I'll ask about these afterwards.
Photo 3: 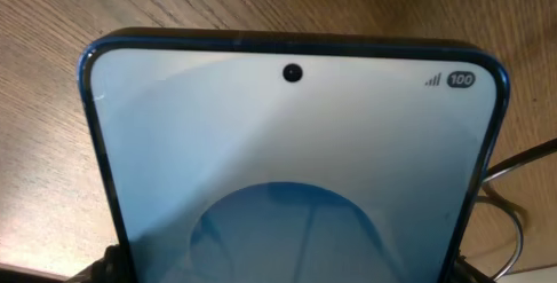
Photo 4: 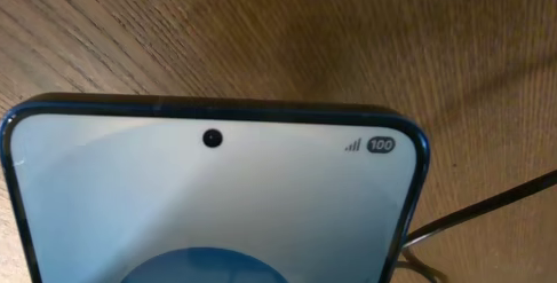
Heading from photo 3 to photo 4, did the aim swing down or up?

Up.

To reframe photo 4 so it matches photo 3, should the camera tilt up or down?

Down.

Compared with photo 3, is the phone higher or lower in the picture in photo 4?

Lower.

